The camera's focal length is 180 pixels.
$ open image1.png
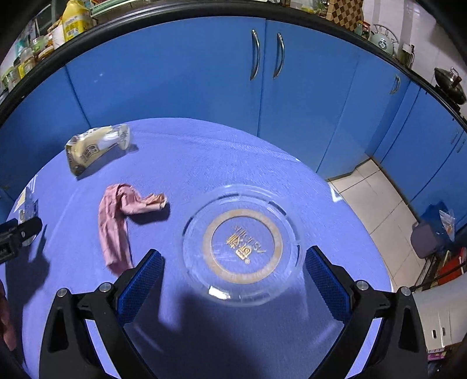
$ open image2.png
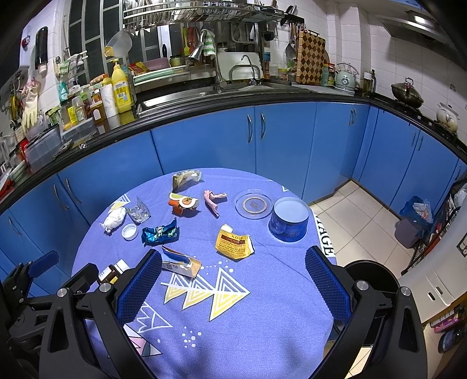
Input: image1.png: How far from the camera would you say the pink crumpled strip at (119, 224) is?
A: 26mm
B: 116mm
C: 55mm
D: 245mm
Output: B
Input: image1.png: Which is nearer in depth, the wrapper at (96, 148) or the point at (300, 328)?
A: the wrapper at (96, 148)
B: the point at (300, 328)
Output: B
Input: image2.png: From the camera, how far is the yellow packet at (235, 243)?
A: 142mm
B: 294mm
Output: B
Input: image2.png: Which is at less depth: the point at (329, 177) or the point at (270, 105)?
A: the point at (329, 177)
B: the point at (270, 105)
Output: B
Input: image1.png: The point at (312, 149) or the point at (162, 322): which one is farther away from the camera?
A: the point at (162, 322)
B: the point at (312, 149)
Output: B
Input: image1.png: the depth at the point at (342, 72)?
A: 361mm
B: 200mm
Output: A
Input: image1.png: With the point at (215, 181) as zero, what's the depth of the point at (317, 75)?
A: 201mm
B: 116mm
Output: A
